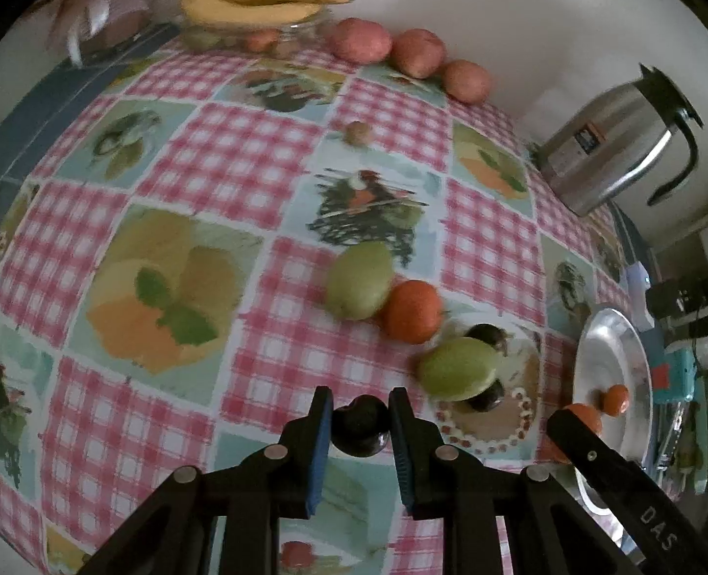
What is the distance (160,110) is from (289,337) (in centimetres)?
26.3

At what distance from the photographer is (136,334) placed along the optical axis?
150mm

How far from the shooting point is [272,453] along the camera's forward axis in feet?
0.23

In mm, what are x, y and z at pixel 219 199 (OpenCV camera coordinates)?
(-98, -66, 199)

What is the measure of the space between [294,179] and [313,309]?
0.348 feet

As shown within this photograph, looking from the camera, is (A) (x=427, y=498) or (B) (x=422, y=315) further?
(B) (x=422, y=315)

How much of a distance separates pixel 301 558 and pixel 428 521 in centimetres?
8.9

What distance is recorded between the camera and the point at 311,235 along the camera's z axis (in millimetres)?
209

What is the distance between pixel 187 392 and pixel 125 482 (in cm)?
7.6

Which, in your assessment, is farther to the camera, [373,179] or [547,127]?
[547,127]

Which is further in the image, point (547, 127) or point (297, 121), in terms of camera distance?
point (547, 127)

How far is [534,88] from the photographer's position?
0.35 metres

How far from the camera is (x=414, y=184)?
0.840ft

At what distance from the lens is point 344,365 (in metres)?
0.18

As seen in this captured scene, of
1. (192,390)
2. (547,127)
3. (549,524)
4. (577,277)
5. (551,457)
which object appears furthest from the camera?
(547,127)

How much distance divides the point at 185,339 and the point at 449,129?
339mm

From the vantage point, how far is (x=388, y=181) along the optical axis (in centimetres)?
24.9

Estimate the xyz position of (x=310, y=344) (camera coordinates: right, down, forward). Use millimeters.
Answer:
(-27, 34, 181)

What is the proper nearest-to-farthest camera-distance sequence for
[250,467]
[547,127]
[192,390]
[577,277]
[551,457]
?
[250,467]
[192,390]
[551,457]
[577,277]
[547,127]

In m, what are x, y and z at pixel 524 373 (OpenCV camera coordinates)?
(0.145, 0.070, 0.220)

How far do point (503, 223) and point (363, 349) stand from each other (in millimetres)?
201

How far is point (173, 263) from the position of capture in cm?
17.3

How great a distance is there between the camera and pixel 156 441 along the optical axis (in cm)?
13.0
